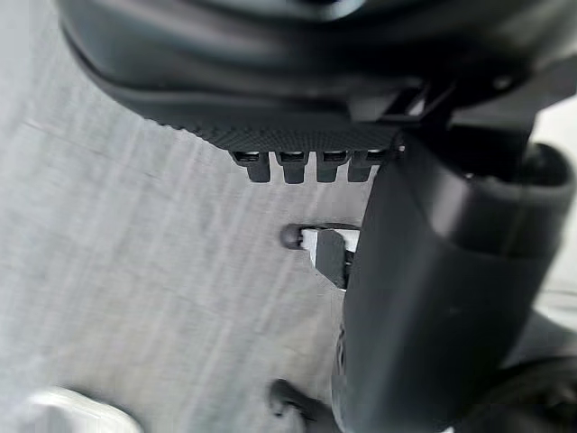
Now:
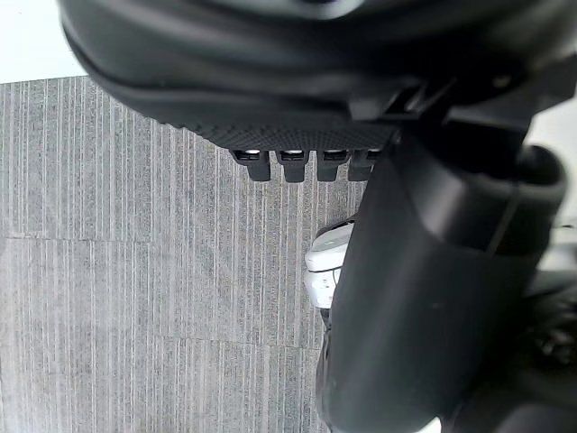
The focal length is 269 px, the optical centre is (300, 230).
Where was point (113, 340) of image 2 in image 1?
[82, 258]
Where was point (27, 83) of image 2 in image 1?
out of view
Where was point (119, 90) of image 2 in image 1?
on the gripper
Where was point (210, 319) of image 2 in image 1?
[186, 275]
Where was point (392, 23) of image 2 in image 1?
on the gripper
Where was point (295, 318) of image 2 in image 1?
[266, 304]
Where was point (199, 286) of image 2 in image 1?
[188, 239]
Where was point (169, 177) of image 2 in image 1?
hidden
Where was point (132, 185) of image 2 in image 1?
hidden
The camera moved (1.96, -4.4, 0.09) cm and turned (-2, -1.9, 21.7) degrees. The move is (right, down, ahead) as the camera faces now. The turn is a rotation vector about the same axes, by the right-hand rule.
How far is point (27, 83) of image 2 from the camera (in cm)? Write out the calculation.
In image 1: out of view, so can't triangulate
Depth by eye ≈ 67.7 cm
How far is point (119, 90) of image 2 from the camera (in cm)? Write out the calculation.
In image 1: it moves with the camera, so can't triangulate
Depth by eye ≈ 5.4 cm
